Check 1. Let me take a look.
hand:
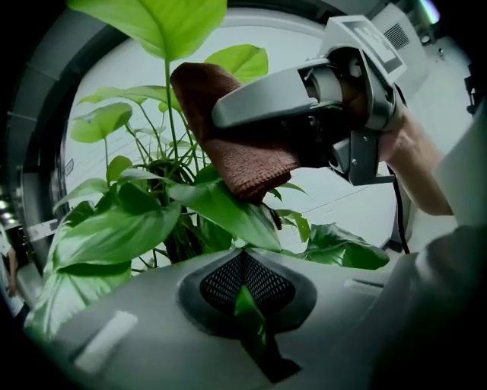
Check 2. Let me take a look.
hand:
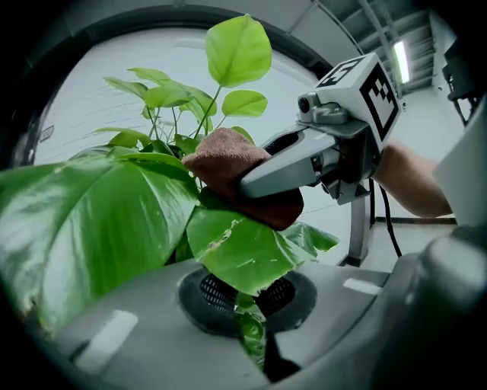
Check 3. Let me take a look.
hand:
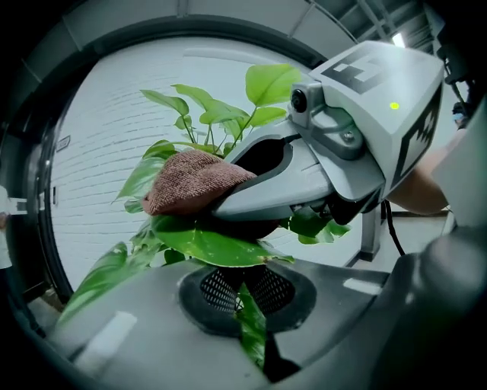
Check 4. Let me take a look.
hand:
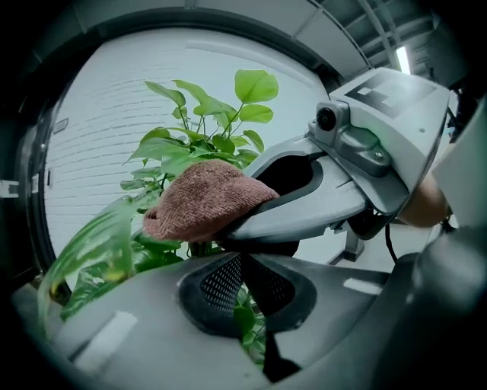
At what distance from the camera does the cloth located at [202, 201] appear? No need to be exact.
3 in
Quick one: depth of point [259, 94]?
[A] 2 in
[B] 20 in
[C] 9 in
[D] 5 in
C
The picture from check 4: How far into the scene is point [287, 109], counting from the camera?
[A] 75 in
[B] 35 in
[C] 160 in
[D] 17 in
B
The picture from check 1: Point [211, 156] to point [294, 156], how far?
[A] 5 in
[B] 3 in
B
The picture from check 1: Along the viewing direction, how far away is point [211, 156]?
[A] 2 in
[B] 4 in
B
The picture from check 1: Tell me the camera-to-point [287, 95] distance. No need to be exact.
3 in
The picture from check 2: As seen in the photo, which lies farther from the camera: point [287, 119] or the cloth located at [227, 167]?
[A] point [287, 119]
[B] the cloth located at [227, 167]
A
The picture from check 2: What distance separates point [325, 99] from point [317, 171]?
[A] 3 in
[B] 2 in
A
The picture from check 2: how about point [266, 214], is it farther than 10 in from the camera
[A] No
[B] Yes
A
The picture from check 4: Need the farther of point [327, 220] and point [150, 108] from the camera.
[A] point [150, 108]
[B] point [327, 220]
A
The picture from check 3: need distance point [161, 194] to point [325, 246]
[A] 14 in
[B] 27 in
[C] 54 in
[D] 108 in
C
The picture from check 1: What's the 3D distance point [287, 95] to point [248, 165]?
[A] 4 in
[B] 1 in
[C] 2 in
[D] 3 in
D
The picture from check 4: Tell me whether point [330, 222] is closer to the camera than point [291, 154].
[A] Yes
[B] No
A
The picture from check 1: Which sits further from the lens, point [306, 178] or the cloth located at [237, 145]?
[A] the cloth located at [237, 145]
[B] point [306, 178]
B
